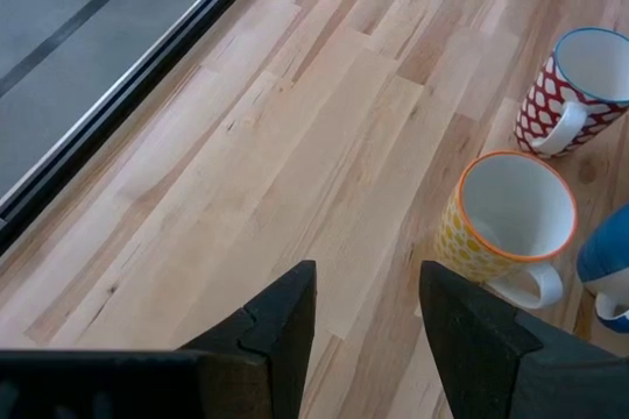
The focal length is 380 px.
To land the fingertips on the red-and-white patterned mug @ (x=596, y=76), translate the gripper 0.222 m to the right, 0.057 m up and 0.264 m forward.
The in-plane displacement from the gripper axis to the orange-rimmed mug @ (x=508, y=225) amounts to 0.140 m to the right and 0.069 m down.
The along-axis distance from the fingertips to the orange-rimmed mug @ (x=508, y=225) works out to 0.216 m.
